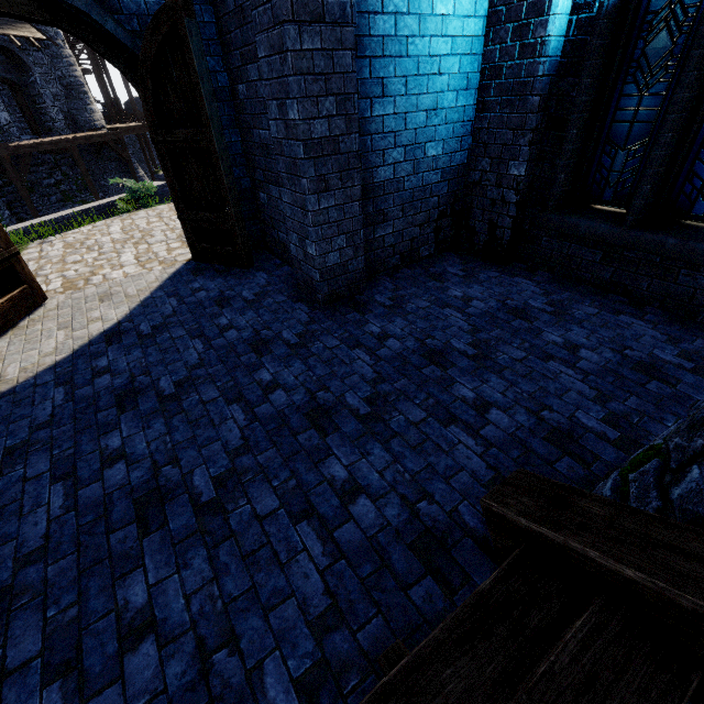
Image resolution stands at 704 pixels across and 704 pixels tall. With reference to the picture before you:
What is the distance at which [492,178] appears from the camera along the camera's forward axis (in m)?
5.38

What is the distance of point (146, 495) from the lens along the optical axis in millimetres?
2777

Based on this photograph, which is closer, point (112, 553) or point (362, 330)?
point (112, 553)

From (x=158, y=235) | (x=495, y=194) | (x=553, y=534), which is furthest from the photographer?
(x=158, y=235)

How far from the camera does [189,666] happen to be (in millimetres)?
1917

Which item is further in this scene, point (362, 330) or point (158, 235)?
point (158, 235)

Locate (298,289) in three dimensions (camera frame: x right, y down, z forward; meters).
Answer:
(-0.84, -0.98, 5.56)

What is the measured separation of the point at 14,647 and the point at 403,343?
3814 mm

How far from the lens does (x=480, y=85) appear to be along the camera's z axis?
5000 mm

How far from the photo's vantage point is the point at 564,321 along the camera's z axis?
4.38m

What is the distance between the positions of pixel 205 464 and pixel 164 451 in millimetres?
450

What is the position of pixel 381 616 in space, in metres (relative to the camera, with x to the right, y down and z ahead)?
(0.17, 1.54, 2.04)

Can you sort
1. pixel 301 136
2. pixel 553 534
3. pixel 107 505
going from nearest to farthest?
pixel 553 534 → pixel 107 505 → pixel 301 136

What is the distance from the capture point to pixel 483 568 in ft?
7.26

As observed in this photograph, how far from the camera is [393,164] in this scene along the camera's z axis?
498cm

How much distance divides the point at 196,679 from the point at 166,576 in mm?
626

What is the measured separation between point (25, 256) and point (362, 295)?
7986 mm

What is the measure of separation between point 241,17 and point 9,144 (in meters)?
21.1

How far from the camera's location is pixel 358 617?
2.04 metres

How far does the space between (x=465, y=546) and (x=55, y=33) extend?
110 ft

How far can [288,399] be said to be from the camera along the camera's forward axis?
355cm

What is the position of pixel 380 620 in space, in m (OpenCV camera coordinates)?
(0.16, 1.55, 2.03)

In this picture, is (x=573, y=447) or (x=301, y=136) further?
(x=301, y=136)
